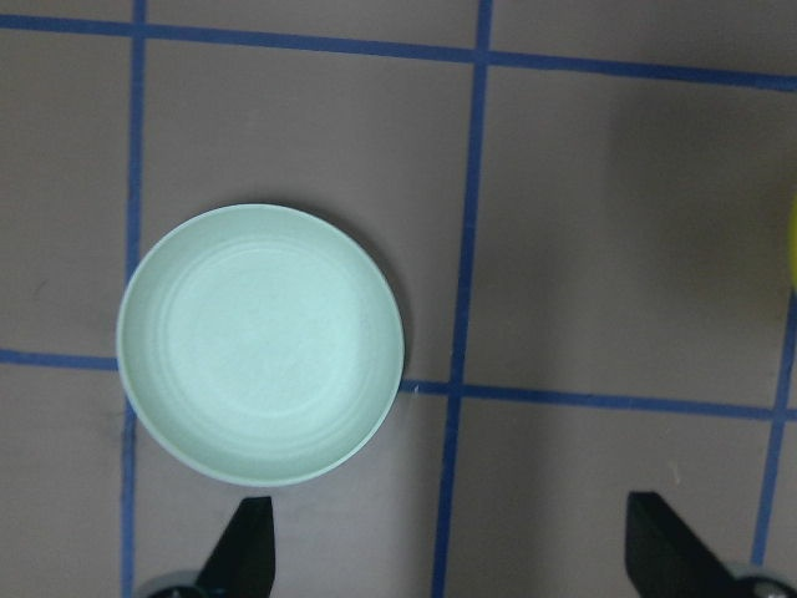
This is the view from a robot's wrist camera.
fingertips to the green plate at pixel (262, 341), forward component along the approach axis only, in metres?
About 0.305 metres
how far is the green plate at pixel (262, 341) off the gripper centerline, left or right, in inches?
Left by 4.9 inches
